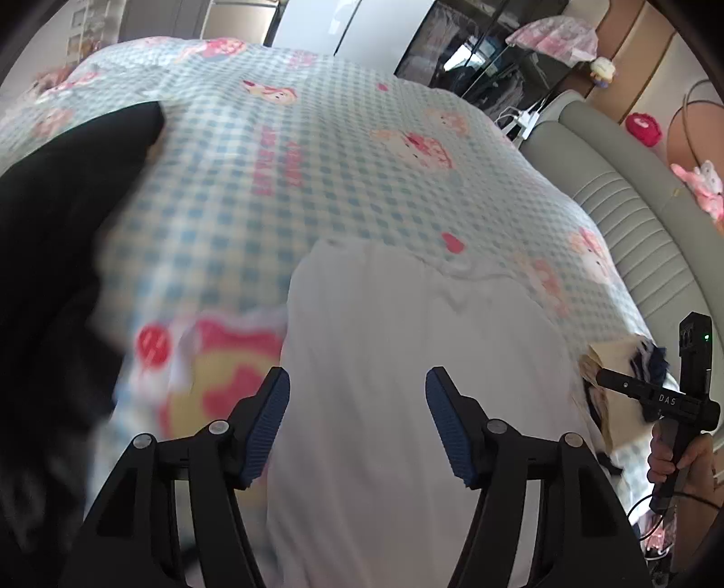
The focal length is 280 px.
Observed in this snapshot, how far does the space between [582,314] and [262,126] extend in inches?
26.26

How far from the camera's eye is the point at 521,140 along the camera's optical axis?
103.5cm

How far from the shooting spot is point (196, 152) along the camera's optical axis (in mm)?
271

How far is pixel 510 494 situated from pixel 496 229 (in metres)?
0.49

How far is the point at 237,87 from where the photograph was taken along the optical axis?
402 mm

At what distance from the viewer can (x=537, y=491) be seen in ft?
0.61

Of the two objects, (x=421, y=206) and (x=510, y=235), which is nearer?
(x=421, y=206)

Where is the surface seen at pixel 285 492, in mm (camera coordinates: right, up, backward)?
(-41, -114, -133)

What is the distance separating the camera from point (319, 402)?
0.575ft

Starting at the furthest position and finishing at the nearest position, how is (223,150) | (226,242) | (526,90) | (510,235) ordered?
1. (526,90)
2. (510,235)
3. (223,150)
4. (226,242)

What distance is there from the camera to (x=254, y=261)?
0.22 m

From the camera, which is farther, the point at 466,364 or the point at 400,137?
the point at 400,137

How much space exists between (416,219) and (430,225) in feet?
0.07

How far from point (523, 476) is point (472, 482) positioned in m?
0.02

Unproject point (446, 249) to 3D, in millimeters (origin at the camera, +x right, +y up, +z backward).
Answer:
(116, 65, -340)

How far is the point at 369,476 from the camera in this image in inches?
6.12

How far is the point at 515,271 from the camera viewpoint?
394 mm
